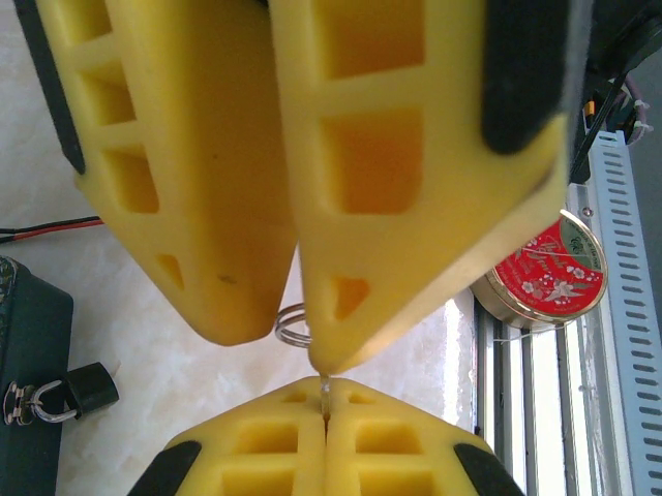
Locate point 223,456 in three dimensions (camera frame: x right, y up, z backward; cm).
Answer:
(-1.5, -3.1, -6.0)

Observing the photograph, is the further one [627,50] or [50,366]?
[627,50]

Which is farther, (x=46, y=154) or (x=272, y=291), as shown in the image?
(x=46, y=154)

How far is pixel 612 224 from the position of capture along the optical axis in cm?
36.9

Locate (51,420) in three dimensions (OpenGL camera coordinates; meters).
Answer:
(-0.167, -0.103, -0.245)

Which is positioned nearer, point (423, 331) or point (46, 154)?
point (423, 331)

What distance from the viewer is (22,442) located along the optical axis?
233 millimetres

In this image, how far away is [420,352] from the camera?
1.029ft

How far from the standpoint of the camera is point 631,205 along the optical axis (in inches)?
14.94

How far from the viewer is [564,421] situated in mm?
303

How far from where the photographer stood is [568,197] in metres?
0.376

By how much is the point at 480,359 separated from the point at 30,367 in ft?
1.018

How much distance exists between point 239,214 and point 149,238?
1.4 centimetres

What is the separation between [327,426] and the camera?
0.070 meters

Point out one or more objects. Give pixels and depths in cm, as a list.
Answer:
- dark tin (26, 330): 24.5 cm

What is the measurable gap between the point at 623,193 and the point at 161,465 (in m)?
0.459

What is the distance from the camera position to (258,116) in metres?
0.066

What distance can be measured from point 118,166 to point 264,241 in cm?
2.6
